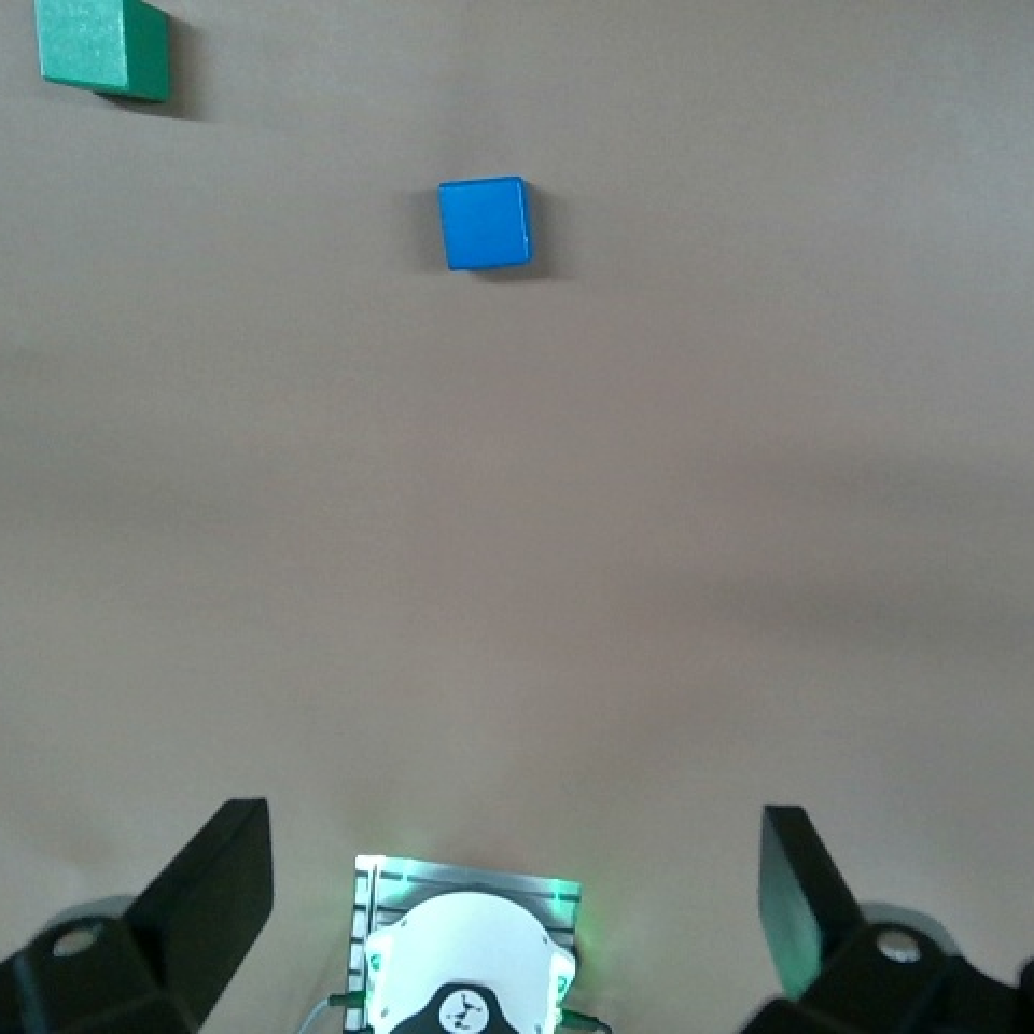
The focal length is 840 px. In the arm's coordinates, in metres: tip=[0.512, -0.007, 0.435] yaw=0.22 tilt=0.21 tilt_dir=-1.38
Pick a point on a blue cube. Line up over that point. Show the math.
Blue cube: pixel (485, 227)
Spot straight below the gripper: (562, 403)
Gap right in the picture ≈ -0.042 m
Gap up in the picture ≈ 0.116 m
Picture right, in the arm's axes = (cos(yaw), sin(yaw)) = (cos(0.22), sin(0.22)) = (0.976, 0.218)
Picture up, in the arm's axes = (-sin(yaw), cos(yaw)) = (-0.218, 0.976)
Move = gap right × picture right + gap up × picture up = -0.042 × (0.976, 0.218) + 0.116 × (-0.218, 0.976) = (-0.066, 0.104) m
Goal = tip + move = (0.512, -0.007) + (-0.066, 0.104) = (0.446, 0.097) m
Distance to move = √((-0.066)² + 0.104²) = 0.123 m
Lined up already (within 0.02 m)? 0.123 ≥ 0.02, so no
